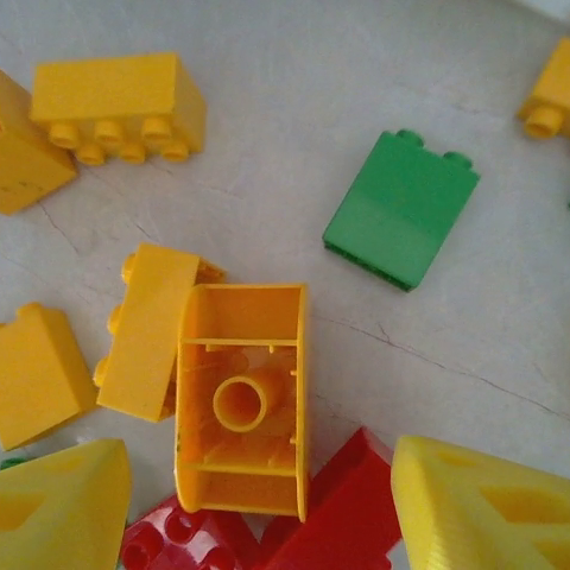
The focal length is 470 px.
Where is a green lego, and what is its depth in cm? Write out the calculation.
Pixel: (400, 208)
Opposite edges: (366, 268), (432, 152)
Size in pixels = sqrt((432 - 366)**2 + (268 - 152)**2) = 133 px
Actual size ~ 3.9 cm
Distance = focal length * actual size / size in pixels = 470 * 3.9 / 133 = 13.8 cm
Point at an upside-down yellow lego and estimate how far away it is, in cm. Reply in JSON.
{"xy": [240, 398], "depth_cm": 12.1}
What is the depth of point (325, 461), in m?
0.15
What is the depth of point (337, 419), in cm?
14.8
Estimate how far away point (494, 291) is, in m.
0.14
